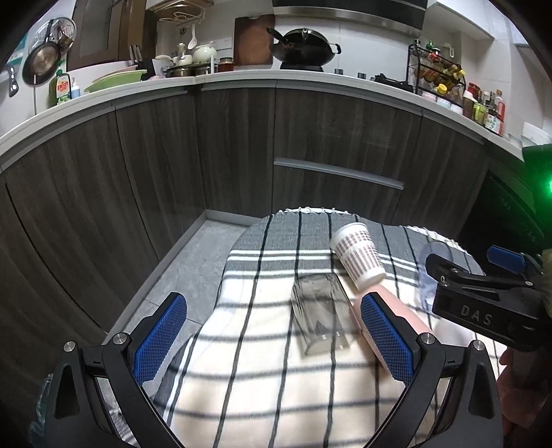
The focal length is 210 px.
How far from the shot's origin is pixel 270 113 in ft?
2.508

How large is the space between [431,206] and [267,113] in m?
0.846

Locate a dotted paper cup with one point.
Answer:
[359, 257]

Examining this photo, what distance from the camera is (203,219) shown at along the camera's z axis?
117.9 cm

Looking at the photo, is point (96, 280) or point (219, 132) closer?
point (96, 280)

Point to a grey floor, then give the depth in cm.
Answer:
[194, 261], 98.7 cm

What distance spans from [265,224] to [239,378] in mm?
297

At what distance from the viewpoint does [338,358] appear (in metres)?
0.224

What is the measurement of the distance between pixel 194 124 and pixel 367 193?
2.806 feet

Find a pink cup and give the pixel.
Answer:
[403,313]

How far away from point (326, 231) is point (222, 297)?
9.63 inches

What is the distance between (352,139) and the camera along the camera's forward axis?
2.442ft

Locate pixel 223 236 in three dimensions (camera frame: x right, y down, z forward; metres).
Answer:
(-0.275, 0.017, 1.136)

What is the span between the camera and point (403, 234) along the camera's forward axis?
42.3 centimetres

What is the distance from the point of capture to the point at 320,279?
32.0 cm

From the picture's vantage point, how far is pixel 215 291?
34.15 inches

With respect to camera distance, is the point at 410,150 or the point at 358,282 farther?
the point at 410,150

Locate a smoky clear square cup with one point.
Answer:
(319, 312)

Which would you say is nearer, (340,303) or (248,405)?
(248,405)

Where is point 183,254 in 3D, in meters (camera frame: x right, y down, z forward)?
(-0.464, 0.108, 1.015)

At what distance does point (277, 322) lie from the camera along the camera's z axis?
266 mm
